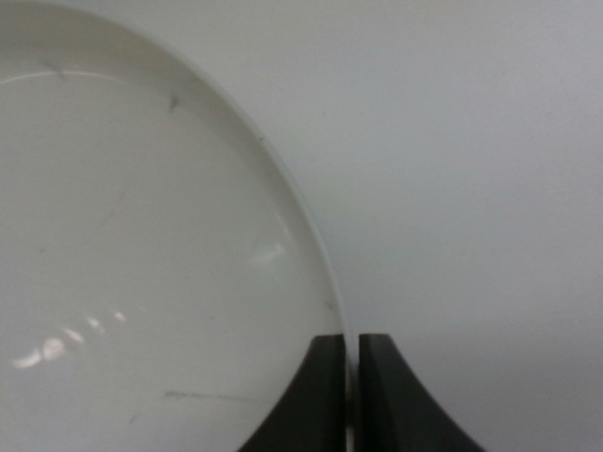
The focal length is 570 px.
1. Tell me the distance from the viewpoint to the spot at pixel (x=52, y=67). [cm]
Approx. 14.9 cm
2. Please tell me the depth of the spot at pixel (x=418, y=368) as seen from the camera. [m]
Approx. 0.163 m
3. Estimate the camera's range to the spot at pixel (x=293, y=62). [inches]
Approx. 6.8 in
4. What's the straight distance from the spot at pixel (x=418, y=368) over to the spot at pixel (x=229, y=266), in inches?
Approx. 2.5 in
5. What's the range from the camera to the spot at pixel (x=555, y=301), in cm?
Approx. 16.1 cm
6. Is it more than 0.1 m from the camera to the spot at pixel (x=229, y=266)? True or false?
True
